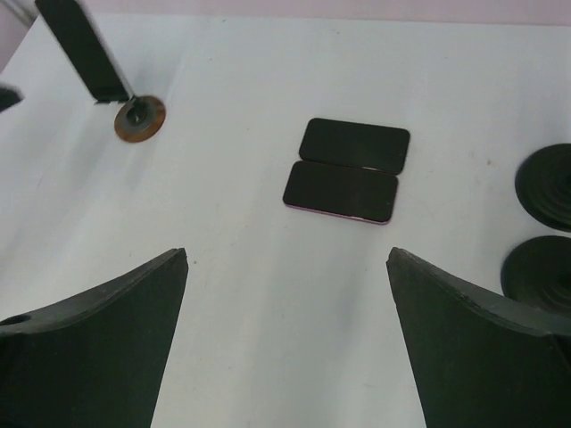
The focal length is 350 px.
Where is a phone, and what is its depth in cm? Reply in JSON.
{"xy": [358, 193], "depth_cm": 45.0}
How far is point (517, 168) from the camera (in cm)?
42.7
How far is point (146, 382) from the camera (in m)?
0.11
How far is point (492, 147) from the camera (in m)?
0.44
